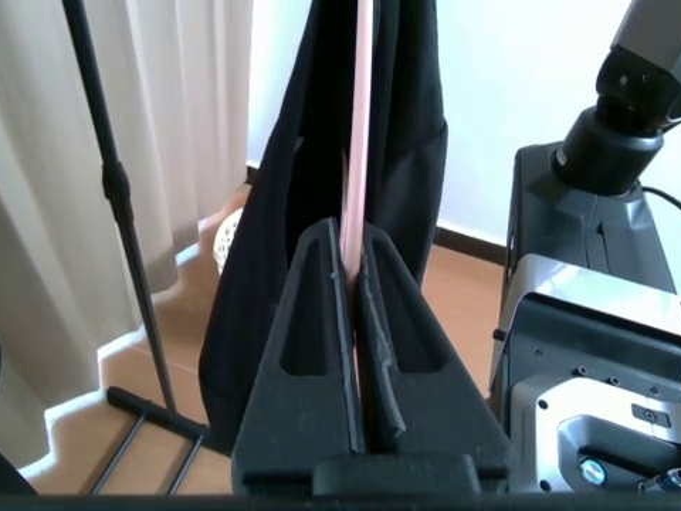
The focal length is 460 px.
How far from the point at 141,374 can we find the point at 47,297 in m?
0.471

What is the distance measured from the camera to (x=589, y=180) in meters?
0.513

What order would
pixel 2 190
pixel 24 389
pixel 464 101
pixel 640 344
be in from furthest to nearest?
pixel 464 101
pixel 24 389
pixel 2 190
pixel 640 344

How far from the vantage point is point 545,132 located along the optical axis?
1398 millimetres

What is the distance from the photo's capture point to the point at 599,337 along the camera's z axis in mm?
420

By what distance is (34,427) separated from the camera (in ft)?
3.497

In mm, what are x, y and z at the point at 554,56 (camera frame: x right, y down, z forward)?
(566, -532, 1250)

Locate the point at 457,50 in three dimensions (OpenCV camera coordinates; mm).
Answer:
(329, -582, 1317)

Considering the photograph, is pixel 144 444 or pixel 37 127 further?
pixel 144 444

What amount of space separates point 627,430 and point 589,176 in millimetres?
271

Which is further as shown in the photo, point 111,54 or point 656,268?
point 111,54

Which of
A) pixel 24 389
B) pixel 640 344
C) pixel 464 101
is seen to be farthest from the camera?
pixel 464 101

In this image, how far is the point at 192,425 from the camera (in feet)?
3.893

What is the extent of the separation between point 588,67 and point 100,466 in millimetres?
1630

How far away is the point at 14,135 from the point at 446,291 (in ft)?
4.579

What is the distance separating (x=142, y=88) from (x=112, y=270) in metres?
0.489

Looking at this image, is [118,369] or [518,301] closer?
[518,301]

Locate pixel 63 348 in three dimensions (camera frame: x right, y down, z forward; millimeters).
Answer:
(-656, 220, 1032)

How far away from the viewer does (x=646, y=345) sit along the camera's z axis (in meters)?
0.412

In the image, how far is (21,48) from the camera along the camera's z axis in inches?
25.68

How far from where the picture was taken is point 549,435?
345mm

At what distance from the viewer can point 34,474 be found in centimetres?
106.2

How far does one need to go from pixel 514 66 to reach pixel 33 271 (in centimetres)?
129.1
